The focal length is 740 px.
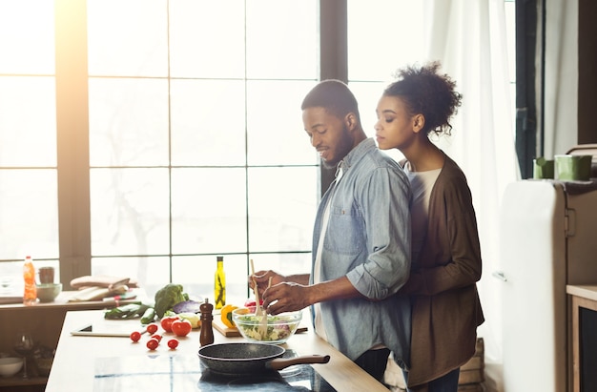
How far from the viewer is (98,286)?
3.44 meters

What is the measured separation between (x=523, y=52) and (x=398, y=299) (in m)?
2.29

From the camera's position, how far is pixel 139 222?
155 inches

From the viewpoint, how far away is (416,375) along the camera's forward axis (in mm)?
2484

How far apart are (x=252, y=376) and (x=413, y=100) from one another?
3.99 feet

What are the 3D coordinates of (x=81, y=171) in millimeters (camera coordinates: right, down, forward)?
(-1115, -127, 3820)

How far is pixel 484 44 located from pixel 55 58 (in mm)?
2222

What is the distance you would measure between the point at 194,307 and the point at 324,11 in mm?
1995

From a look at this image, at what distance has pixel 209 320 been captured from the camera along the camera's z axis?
2.19 metres

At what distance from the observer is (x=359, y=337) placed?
2.32m

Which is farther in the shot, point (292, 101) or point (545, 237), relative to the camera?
point (292, 101)

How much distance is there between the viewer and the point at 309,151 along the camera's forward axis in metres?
4.09

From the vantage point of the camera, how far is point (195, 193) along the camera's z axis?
13.1 feet

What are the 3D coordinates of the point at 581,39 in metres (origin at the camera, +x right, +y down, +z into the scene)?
(1.47, -0.81, 3.87)

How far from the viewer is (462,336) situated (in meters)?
2.53

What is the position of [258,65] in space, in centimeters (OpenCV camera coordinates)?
(-21, -71, 402)

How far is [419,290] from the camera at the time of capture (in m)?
2.47

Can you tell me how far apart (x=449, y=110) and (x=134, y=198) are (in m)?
1.92

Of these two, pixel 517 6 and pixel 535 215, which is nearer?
pixel 535 215

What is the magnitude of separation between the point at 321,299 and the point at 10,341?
77.1 inches

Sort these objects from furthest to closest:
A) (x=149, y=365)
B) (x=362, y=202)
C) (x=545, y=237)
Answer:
(x=545, y=237) → (x=362, y=202) → (x=149, y=365)

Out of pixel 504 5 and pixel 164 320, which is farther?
pixel 504 5

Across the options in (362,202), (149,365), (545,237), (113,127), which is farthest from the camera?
(113,127)
